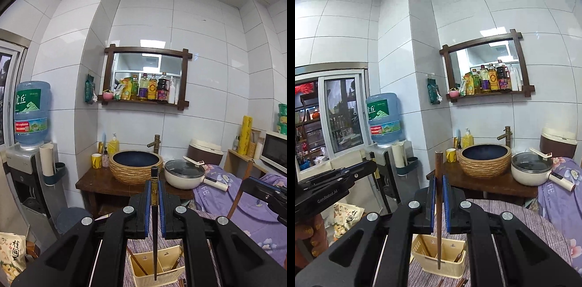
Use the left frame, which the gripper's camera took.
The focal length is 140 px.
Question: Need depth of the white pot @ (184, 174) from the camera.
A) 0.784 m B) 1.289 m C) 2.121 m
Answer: A) 0.784 m

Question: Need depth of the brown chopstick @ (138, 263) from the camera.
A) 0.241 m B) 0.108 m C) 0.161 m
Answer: A) 0.241 m

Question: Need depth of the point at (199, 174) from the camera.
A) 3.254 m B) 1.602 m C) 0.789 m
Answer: C) 0.789 m

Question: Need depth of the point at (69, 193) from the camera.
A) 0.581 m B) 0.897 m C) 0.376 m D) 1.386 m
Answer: B) 0.897 m

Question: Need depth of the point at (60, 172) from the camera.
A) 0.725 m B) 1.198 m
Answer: A) 0.725 m

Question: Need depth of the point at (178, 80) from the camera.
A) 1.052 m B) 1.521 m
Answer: A) 1.052 m

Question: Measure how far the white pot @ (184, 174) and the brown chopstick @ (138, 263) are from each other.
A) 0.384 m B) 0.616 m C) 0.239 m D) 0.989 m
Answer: B) 0.616 m

